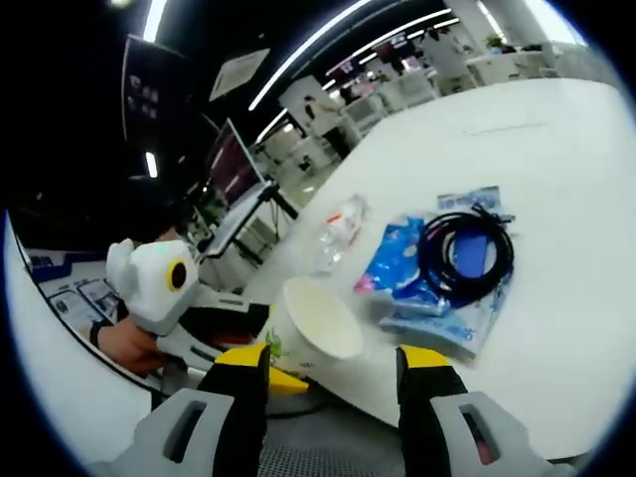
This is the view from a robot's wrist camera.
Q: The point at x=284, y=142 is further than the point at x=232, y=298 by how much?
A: 424.4 centimetres
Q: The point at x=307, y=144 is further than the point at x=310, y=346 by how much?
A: 355.2 centimetres
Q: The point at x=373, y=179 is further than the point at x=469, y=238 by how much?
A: 31.3 centimetres
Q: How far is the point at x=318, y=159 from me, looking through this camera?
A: 382.2 centimetres
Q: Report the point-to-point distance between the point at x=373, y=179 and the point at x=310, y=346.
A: 48.0 centimetres
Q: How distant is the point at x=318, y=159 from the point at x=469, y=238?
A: 400.9 centimetres
